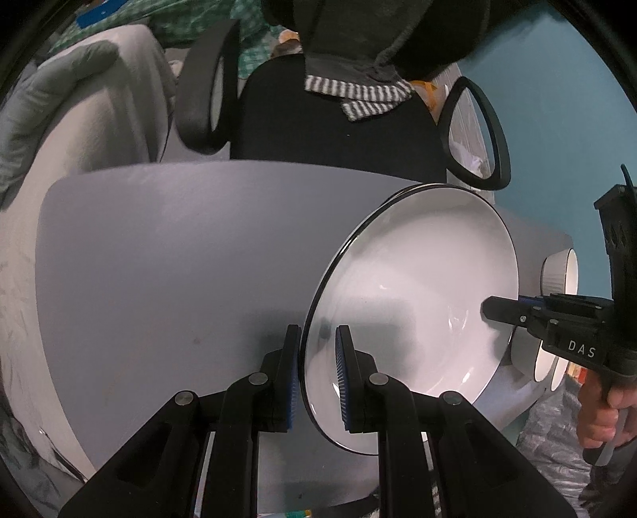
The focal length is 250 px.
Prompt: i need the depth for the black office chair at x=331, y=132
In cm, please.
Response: 41.1

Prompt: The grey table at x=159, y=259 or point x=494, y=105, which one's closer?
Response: grey table at x=159, y=259

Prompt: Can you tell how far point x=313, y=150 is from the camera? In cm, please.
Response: 40.4

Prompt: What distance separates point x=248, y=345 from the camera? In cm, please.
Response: 17.0

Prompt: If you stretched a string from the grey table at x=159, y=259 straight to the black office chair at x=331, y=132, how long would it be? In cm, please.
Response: 38.7

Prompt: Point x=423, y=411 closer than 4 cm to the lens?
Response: No

